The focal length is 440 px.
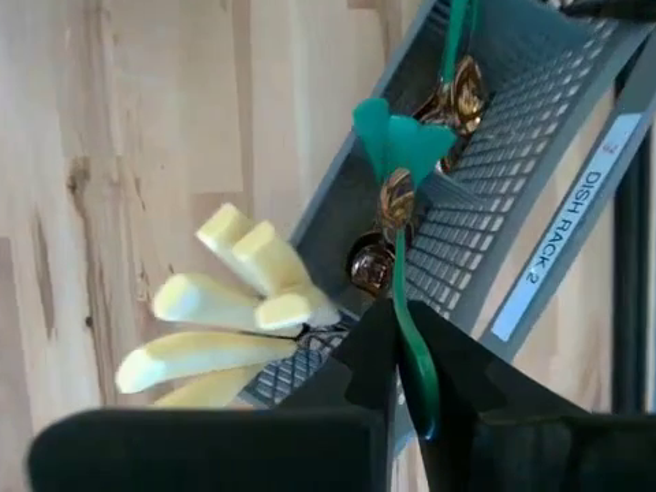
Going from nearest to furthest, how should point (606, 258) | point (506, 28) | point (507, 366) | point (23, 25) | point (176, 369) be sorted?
1. point (507, 366)
2. point (176, 369)
3. point (506, 28)
4. point (23, 25)
5. point (606, 258)

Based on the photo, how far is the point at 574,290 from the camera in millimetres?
379

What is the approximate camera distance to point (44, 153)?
0.346 metres

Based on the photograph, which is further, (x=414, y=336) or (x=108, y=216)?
(x=108, y=216)

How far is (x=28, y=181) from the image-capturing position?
0.347 m

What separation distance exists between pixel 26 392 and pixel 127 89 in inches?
9.78

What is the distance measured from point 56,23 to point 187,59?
9.5cm

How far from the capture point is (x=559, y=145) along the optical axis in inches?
8.01

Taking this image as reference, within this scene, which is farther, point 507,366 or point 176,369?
point 176,369

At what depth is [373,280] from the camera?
34.2 cm

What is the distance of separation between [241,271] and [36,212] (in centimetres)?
26.0

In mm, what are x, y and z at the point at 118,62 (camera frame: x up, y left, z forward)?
(138, 157, 343)

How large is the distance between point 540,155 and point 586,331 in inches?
9.72

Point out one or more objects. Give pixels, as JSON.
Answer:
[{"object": "hanging spoon", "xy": [398, 201]}]

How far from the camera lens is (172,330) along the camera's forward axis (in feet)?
1.196

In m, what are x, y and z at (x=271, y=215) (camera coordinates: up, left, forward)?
(0.025, 0.045, 0.361)

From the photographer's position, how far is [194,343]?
170mm

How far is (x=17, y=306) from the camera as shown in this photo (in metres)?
0.356
